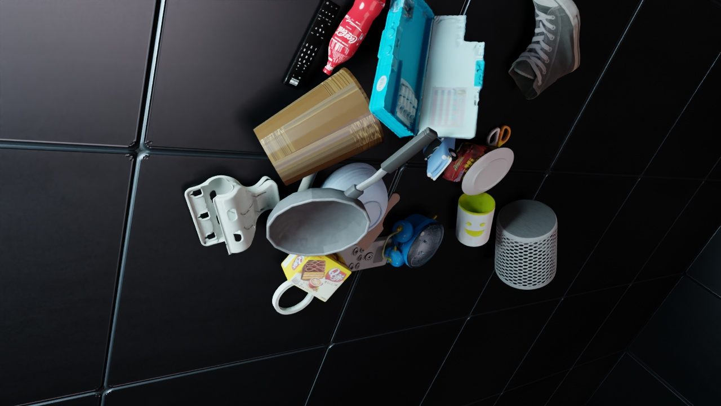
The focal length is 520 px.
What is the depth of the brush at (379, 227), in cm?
107.4
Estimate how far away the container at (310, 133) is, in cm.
80.6
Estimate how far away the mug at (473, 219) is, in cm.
120.3
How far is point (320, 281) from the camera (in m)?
0.984
